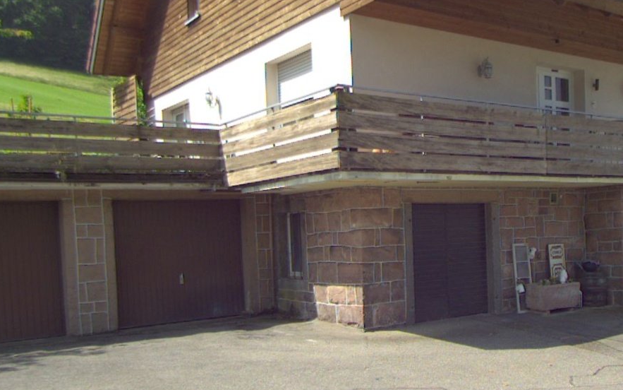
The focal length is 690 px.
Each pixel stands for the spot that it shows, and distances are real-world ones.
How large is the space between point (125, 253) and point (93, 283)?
0.81 m

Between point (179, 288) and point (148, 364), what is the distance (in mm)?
4670

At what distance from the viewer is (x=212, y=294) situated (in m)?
13.2

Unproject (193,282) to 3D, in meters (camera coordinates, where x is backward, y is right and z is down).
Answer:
(-12.96, -2.14, 1.55)

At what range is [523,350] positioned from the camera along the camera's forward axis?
362 inches

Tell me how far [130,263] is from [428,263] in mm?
5214

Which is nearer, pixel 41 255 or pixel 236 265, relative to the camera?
pixel 41 255

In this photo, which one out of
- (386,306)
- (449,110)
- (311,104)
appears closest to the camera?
(311,104)

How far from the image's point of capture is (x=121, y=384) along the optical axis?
23.5ft

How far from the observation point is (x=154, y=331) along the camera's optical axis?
1095 centimetres

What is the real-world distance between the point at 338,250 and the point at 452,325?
221 cm

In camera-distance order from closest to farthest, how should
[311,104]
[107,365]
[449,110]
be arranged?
[107,365]
[311,104]
[449,110]

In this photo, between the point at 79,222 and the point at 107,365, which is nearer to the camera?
the point at 107,365

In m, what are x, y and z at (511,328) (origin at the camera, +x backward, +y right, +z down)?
(-10.75, 3.21, 2.03)

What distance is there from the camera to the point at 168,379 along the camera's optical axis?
7441 mm

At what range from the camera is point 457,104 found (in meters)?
10.6

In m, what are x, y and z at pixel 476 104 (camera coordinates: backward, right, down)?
(-10.86, 2.60, -1.36)

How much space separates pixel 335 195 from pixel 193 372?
4646 millimetres

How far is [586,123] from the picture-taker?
484 inches

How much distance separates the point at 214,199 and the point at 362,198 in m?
3.36

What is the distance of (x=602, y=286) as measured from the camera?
537 inches

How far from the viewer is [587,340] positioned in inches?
391
